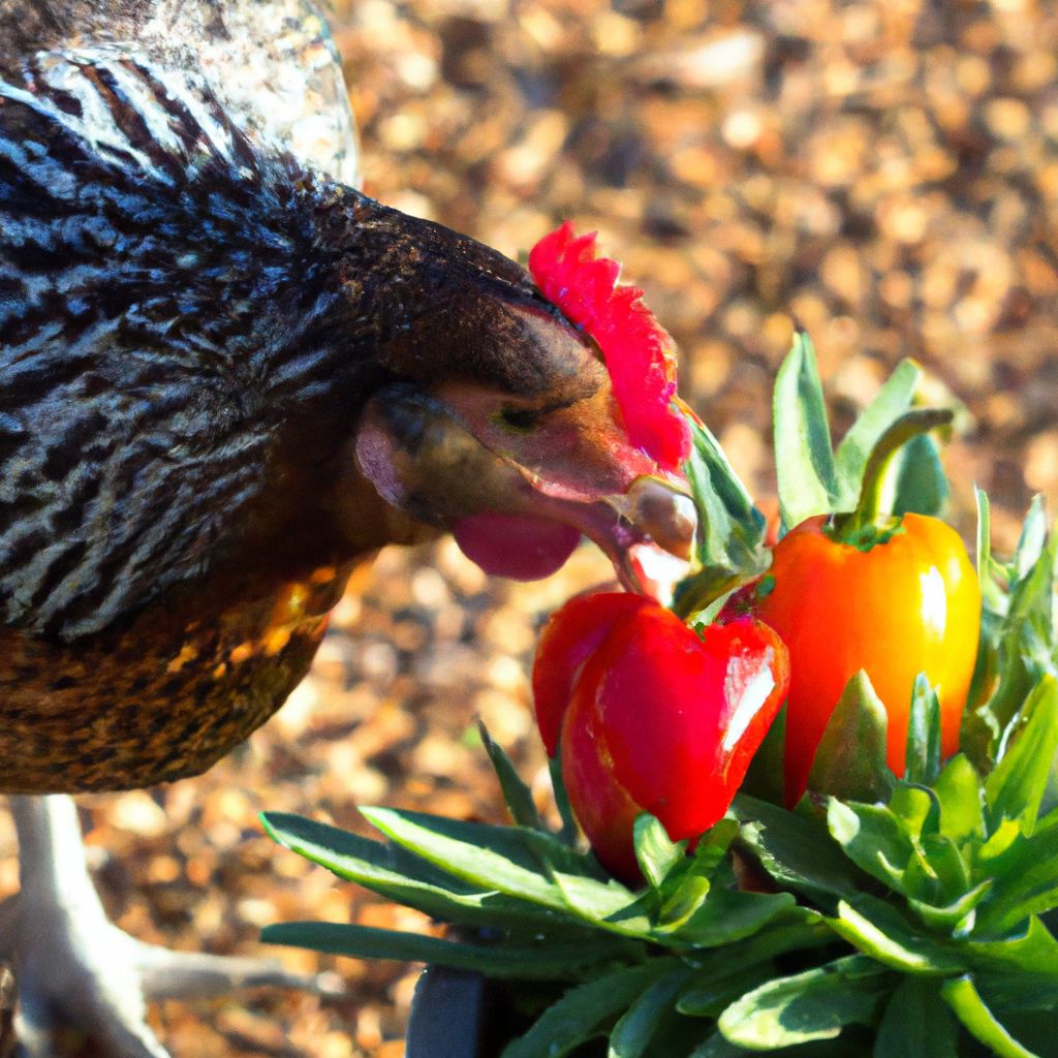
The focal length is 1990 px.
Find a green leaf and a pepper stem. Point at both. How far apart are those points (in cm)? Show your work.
Green leaf: pixel (452, 952), depth ≈ 36.8 cm
Pepper stem: pixel (883, 465), depth ≈ 36.1 cm
Offset in the image plane ≈ 11.9 cm
Depth offset = 36.8 - 36.1 = 0.7 cm
Straight-line distance = √(offset in the image plane² + depth offset²) = √(11.9² + 0.7²) = 11.9 cm
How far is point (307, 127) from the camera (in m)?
0.399
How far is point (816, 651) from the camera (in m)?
0.367
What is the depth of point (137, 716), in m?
0.377
